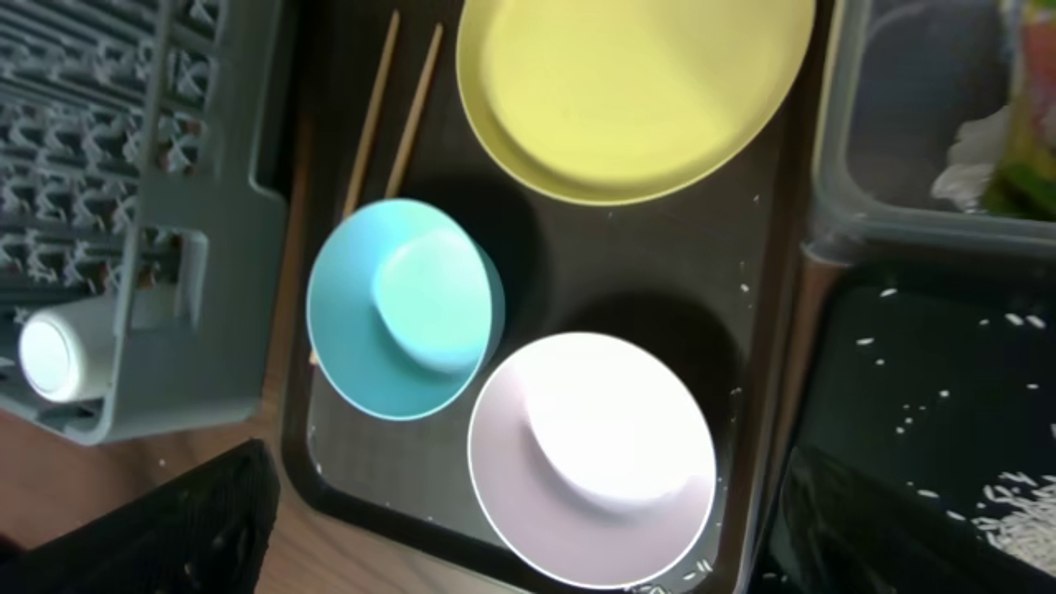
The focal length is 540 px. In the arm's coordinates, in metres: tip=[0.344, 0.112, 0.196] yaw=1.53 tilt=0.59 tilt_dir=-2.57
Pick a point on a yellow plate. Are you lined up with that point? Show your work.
Yellow plate: pixel (621, 91)
Spot straight below the gripper: (657, 383)
Error right in the picture: about -0.020 m
Error up in the picture: about 0.155 m
Picture right, in the arm's axes = (cos(yaw), sin(yaw)) = (cos(1.53), sin(1.53)) = (0.041, 0.999)
Picture up, in the arm's axes = (-sin(yaw), cos(yaw)) = (-0.999, 0.041)
Move = error right * picture right + error up * picture up = -0.020 * (0.041, 0.999) + 0.155 * (-0.999, 0.041) = (-0.156, -0.014) m
Target = tip + move = (0.344, 0.112) + (-0.156, -0.014) = (0.188, 0.098) m
Distance to move = sqrt((-0.156)^2 + (-0.014)^2) = 0.157 m
Lined up (within 0.02 m)? 0.157 >= 0.02, so no
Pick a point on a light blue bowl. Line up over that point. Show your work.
Light blue bowl: pixel (405, 286)
Spot straight below the gripper: (657, 383)
Error right in the picture: about -0.159 m
Error up in the picture: about 0.052 m
Picture right, in the arm's axes = (cos(yaw), sin(yaw)) = (cos(1.53), sin(1.53)) = (0.041, 0.999)
Picture up, in the arm's axes = (-sin(yaw), cos(yaw)) = (-0.999, 0.041)
Move = error right * picture right + error up * picture up = -0.159 * (0.041, 0.999) + 0.052 * (-0.999, 0.041) = (-0.058, -0.157) m
Target = tip + move = (0.344, 0.112) + (-0.058, -0.157) = (0.286, -0.045) m
Distance to move = sqrt((-0.058)^2 + (-0.157)^2) = 0.167 m
Lined up before the move (within 0.02 m)? 0.167 >= 0.02, so no
